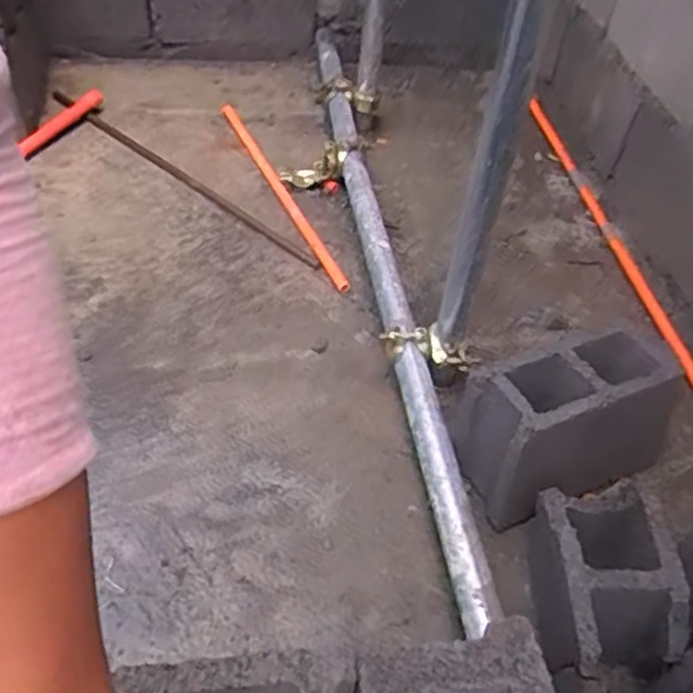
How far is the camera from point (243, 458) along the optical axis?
102.4 centimetres

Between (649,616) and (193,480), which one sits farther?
(193,480)

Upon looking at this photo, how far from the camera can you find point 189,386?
43.72 inches

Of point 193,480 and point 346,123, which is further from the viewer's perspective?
point 346,123

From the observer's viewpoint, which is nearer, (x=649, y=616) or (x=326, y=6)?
(x=649, y=616)

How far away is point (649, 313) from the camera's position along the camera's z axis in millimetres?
1277

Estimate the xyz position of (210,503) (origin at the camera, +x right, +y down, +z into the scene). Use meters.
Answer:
(-0.184, 0.212, 0.971)

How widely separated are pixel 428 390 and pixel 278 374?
0.847 feet

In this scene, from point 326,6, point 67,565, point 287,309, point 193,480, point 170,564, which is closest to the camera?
point 67,565

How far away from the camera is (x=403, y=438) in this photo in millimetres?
1063

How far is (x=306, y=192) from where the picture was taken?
1.473 metres

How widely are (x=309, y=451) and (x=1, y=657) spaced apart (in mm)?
777

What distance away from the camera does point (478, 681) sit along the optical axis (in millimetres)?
479

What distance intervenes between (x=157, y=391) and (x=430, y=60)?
1.226m

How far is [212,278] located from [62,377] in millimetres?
1030

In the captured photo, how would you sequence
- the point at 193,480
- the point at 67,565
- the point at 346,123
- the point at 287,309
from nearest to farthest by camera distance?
the point at 67,565, the point at 193,480, the point at 287,309, the point at 346,123

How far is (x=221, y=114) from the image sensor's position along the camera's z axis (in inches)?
66.76

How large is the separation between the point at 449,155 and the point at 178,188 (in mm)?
576

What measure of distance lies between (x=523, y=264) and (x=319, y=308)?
435 mm

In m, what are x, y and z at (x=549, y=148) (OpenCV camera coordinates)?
(0.464, -0.454, 1.641)

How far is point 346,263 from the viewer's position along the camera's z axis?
1.326 m

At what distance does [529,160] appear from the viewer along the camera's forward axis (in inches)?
62.76

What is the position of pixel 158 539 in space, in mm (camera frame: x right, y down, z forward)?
(-241, 247, 918)
